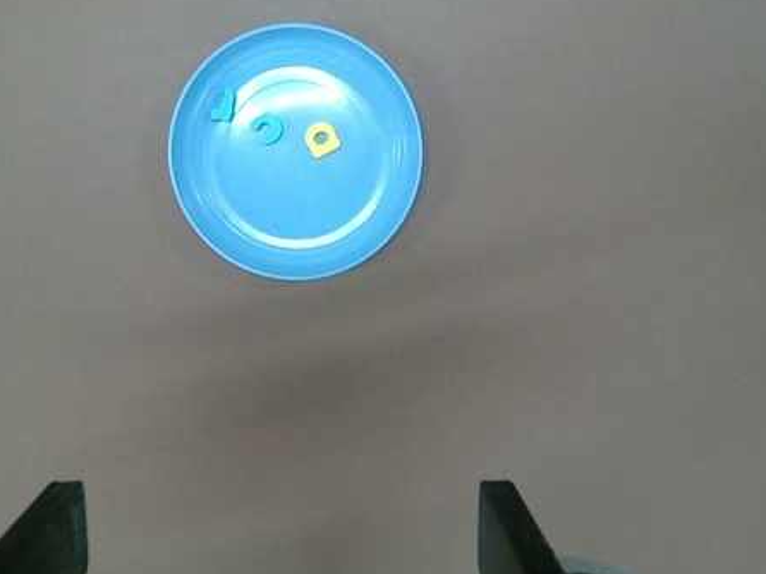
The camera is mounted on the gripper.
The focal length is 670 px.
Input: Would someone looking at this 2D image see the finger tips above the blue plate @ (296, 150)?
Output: no
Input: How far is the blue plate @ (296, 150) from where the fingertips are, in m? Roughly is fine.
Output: 0.40 metres
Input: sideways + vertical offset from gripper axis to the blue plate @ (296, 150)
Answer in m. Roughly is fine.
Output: left: 0.01 metres, up: 0.10 metres
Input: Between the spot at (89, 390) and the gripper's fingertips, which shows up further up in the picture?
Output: the spot at (89, 390)
